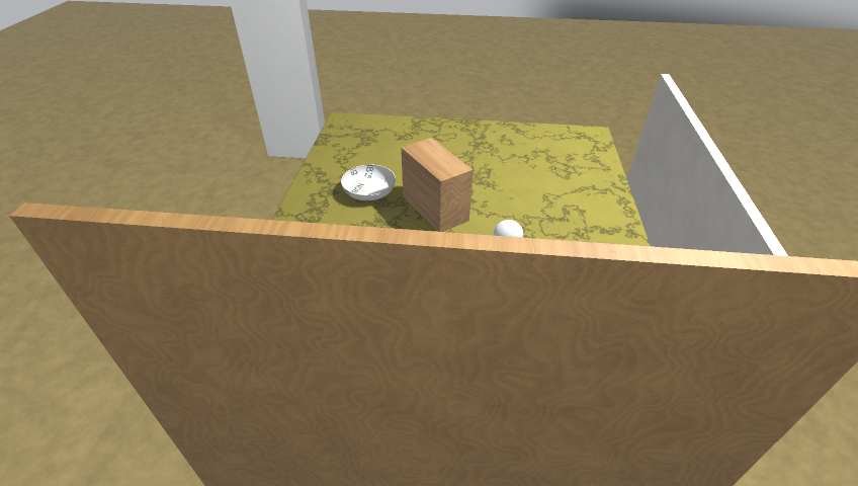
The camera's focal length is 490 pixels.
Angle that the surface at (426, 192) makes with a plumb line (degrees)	0
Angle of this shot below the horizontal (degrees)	42
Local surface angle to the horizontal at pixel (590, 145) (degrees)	0
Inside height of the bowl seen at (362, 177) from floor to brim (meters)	0.025
